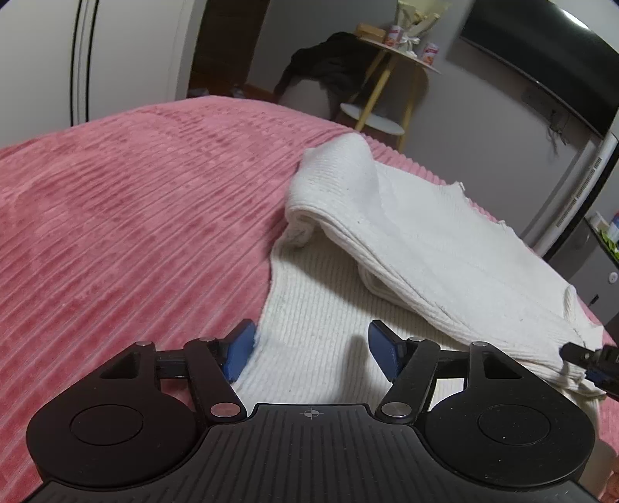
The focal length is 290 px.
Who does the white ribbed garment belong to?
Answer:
Can't tell from the photo.
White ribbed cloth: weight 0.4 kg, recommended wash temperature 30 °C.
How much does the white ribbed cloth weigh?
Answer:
The white ribbed cloth weighs 0.4 kg.
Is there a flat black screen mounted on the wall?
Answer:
Yes, a flat black screen is on the wall in the background.
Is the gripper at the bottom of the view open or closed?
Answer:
It is open.
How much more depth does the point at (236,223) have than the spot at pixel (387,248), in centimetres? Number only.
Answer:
4.1
